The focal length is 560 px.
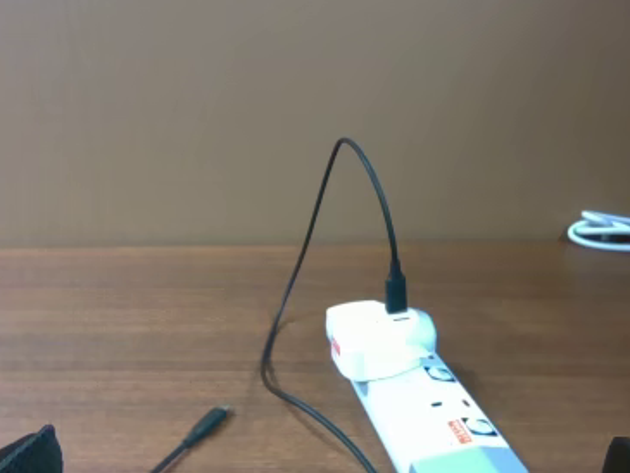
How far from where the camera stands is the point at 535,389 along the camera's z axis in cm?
39.2

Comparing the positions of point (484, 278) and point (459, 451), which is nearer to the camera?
point (459, 451)

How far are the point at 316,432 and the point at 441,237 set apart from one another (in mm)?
346

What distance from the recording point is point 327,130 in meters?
0.596

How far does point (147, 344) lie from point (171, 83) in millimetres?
271

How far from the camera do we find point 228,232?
2.100 ft

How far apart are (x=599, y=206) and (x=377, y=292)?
299 mm

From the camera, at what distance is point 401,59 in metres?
0.569

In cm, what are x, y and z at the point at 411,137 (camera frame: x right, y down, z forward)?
(10.4, -10.6, 60.0)

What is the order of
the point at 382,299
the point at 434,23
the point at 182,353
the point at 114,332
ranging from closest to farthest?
the point at 182,353
the point at 114,332
the point at 382,299
the point at 434,23

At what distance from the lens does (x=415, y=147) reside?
604 mm

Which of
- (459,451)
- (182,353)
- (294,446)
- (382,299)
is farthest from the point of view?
(382,299)

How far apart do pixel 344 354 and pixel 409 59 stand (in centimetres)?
33.5

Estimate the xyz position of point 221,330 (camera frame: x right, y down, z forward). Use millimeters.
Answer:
(-78, 80, 473)

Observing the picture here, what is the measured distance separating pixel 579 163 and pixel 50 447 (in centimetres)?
62.9

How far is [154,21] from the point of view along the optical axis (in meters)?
0.553

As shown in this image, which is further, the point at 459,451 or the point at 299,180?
the point at 299,180

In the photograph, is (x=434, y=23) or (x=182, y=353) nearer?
(x=182, y=353)

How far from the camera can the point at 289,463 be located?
0.333 m

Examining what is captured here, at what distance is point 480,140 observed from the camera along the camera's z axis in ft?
1.972

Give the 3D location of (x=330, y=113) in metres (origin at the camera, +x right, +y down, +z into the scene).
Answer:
(0.017, -0.128, 0.589)

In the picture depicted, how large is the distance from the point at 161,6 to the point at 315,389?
39.1 cm

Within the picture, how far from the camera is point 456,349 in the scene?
44.0 cm
